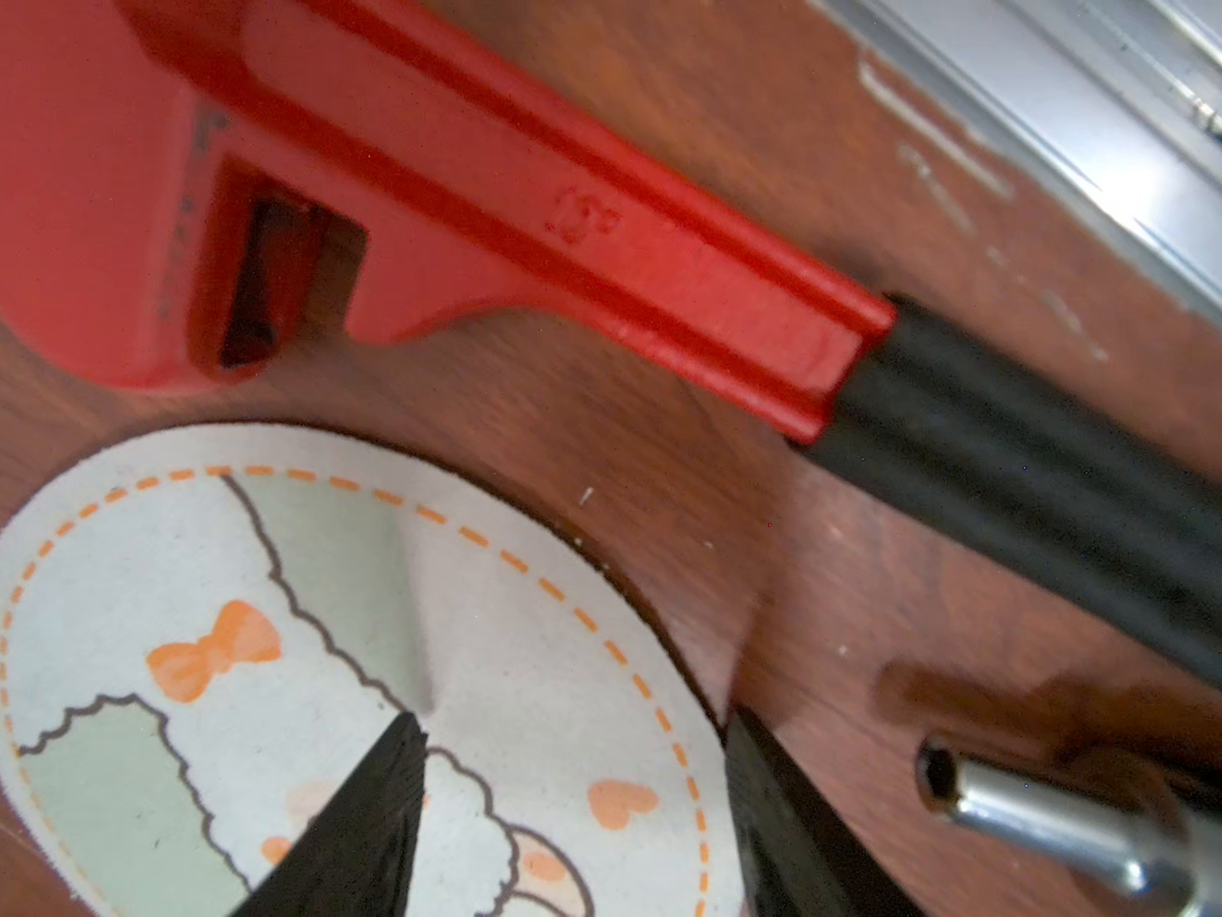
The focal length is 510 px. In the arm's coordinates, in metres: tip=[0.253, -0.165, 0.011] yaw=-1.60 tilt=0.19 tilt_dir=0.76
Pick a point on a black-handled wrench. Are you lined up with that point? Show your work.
Black-handled wrench: pixel (462, 199)
Spot straight below the gripper: (583, 732)
Error right in the picture ≈ -0.014 m
Error up in the picture ≈ 0.086 m
Picture right, in the arm's axes = (cos(yaw), sin(yaw)) = (cos(-1.60), sin(-1.60)) = (-0.029, -1.000)
Picture up, in the arm's axes = (-sin(yaw), cos(yaw)) = (1.000, -0.029)
Move = error right · picture right + error up · picture up = -0.014 · (-0.029, -1.000) + 0.086 · (1.000, -0.029) = (0.086, 0.012) m
New position = tip + move = (0.253, -0.165) + (0.086, 0.012) = (0.339, -0.153) m
Length of the move = √(0.086² + 0.012²) = 0.087 m
Lined up (within 0.02 m)? 0.087 ≥ 0.02, so no
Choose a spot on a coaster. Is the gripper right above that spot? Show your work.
Coaster: pixel (145, 571)
Spot straight below the gripper: (583, 732)
Error right in the picture ≈ -0.087 m
Error up in the picture ≈ 0.024 m
Picture right, in the arm's axes = (cos(yaw), sin(yaw)) = (cos(-1.60), sin(-1.60)) = (-0.029, -1.000)
Picture up, in the arm's axes = (-sin(yaw), cos(yaw)) = (1.000, -0.029)
Move = error right · picture right + error up · picture up = -0.087 · (-0.029, -1.000) + 0.024 · (1.000, -0.029) = (0.027, 0.086) m
New position = tip + move = (0.253, -0.165) + (0.027, 0.086) = (0.280, -0.079) m
Length of the move = √(0.027² + 0.086²) = 0.090 m
Lined up (within 0.02 m)? 0.090 ≥ 0.02, so no
